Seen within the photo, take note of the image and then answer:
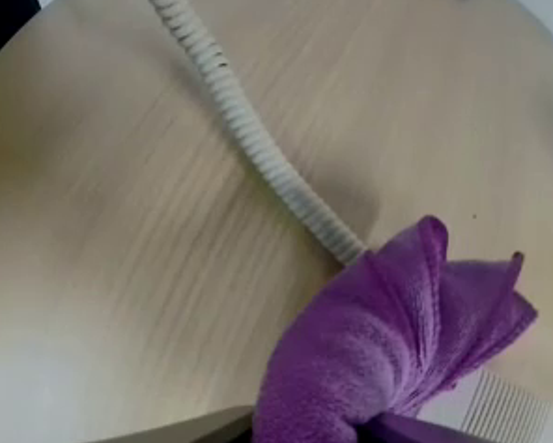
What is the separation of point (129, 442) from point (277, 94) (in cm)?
17.6

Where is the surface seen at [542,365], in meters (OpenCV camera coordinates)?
(0.209, 0.106, 0.145)

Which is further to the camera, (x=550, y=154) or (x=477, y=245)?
(x=550, y=154)

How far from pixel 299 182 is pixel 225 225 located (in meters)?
0.043

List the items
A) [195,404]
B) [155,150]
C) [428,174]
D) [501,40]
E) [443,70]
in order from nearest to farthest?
[195,404] < [155,150] < [428,174] < [443,70] < [501,40]

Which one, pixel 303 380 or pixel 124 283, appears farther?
pixel 124 283

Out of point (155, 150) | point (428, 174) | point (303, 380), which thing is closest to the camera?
point (303, 380)

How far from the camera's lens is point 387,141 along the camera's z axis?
0.170 meters

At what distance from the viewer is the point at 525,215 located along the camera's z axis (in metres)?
0.178

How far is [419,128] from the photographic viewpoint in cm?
17.8

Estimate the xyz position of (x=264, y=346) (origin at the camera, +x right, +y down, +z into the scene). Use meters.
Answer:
(-0.007, 0.058, 0.124)

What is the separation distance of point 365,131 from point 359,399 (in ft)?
0.490

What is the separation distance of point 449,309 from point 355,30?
209mm

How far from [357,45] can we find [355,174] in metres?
0.109

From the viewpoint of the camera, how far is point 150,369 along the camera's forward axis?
0.375 ft

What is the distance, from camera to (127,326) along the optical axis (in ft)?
0.389

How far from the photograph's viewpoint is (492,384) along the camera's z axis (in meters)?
0.136

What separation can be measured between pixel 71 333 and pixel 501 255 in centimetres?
26.3

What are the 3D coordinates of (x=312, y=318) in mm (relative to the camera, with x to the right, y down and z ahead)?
(12, 34, 94)

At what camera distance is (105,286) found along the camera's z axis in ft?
0.400

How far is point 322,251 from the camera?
0.464 feet

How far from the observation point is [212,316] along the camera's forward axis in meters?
0.125

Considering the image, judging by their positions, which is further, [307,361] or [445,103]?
[445,103]
